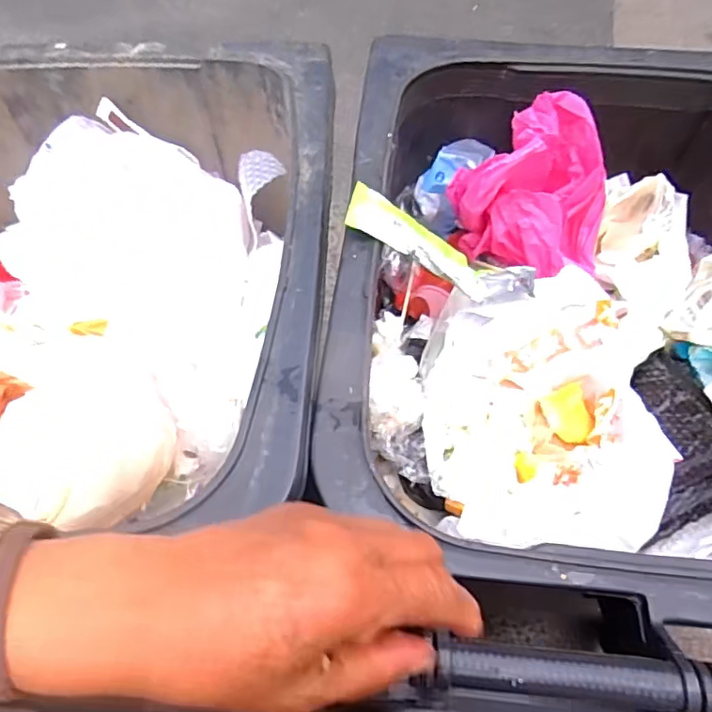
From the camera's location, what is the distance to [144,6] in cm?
236.4

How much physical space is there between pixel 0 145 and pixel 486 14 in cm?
190.3

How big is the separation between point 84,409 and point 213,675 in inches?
13.97

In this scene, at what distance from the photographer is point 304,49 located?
0.658 metres

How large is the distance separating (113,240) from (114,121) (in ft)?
0.486

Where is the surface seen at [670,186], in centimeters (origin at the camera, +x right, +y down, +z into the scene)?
(34.8, -18.8, 62.0)

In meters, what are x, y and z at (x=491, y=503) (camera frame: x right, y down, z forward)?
(0.121, 0.132, 0.499)

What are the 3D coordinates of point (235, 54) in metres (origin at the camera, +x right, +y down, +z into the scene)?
(-0.142, -0.355, 0.658)

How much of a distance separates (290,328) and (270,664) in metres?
0.293

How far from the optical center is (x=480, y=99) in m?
0.683

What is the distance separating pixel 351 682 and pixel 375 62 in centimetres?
64.1

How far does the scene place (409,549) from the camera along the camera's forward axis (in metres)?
0.220

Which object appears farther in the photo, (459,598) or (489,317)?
(489,317)

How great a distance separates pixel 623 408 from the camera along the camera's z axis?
54.2 centimetres

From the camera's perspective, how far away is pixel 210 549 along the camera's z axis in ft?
0.667

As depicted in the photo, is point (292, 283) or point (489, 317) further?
point (489, 317)

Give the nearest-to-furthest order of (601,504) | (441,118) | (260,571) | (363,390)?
(260,571)
(363,390)
(601,504)
(441,118)

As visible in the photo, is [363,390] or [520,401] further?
[520,401]

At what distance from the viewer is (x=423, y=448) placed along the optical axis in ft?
1.773

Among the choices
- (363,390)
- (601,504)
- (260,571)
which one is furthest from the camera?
(601,504)

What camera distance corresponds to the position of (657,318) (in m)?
0.604

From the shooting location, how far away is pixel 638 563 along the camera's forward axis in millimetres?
374

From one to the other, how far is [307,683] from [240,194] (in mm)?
622
